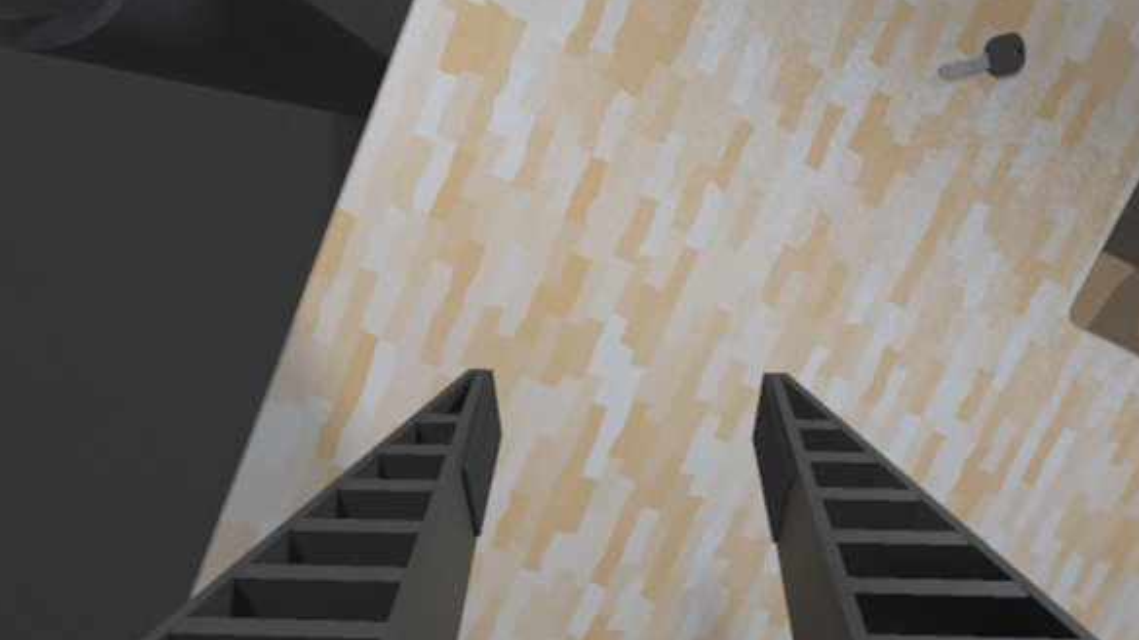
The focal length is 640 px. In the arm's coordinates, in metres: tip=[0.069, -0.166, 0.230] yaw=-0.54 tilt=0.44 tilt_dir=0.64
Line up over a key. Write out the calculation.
Key: at (991, 59)
Spot straight below the gripper: (552, 239)
Gap right in the picture ~ 0.226 m
Gap up in the picture ~ 0.090 m
Picture right, in the arm's axes = (cos(yaw), sin(yaw)) = (cos(-0.54), sin(-0.54)) = (0.858, -0.514)
Picture up, in the arm's axes = (-sin(yaw), cos(yaw)) = (0.514, 0.858)
Move = gap right * picture right + gap up * picture up = 0.226 * (0.858, -0.514) + 0.090 * (0.514, 0.858) = (0.240, -0.039) m
Goal = tip + move = (0.069, -0.166) + (0.240, -0.039) = (0.309, -0.205) m
Length of the move = sqrt(0.240**2 + (-0.039)**2) = 0.243 m
Lined up to begin with (within 0.02 m)? 0.243 >= 0.02, so no
